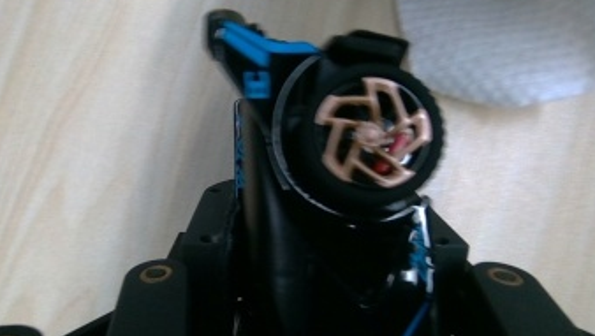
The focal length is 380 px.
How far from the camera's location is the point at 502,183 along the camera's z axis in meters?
0.120

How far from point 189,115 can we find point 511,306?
10.3cm

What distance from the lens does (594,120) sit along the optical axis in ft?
0.398

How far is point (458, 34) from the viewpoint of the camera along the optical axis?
0.412ft

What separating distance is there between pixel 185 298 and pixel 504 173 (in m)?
0.103

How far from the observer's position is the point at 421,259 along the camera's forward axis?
63 mm

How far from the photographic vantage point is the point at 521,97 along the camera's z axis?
123 millimetres

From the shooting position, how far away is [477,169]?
0.121m

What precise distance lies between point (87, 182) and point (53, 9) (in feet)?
0.208

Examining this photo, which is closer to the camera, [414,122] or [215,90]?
[414,122]

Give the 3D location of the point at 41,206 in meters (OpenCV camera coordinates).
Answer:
(-0.088, 0.013, 0.125)

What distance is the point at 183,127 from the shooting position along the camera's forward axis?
12.6 cm

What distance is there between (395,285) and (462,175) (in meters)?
0.071

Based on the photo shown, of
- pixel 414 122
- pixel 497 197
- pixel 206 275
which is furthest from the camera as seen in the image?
pixel 497 197

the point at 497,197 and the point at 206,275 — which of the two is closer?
the point at 206,275

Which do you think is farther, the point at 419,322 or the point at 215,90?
the point at 215,90

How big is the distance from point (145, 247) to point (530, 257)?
0.394 ft

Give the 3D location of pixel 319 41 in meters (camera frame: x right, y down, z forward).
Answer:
(0.007, -0.041, 0.127)

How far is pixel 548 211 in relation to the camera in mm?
119

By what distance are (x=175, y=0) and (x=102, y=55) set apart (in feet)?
0.103

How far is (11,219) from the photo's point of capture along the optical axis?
12.5cm

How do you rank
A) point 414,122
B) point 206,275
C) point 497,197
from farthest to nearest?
point 497,197, point 206,275, point 414,122

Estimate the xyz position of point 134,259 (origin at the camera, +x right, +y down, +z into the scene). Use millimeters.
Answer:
(-54, 30, 122)
